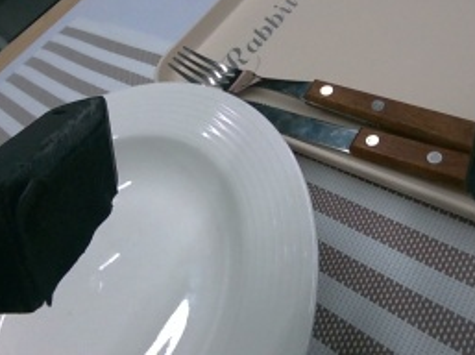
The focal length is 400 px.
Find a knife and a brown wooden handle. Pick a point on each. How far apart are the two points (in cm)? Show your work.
Knife: pixel (429, 161), depth ≈ 16.3 cm
Brown wooden handle: pixel (446, 130), depth ≈ 16.8 cm
Difference across the image ≈ 1.6 cm
Depth difference = 16.8 - 16.3 = 0.5 cm
Straight-line distance = √(difference across the image² + depth difference²) = √(1.6² + 0.5²) = 1.7 cm
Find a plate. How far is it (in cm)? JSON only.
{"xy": [189, 281], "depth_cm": 17.7}
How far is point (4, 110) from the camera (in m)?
0.337
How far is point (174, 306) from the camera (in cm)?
17.3
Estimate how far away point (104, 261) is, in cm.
20.0
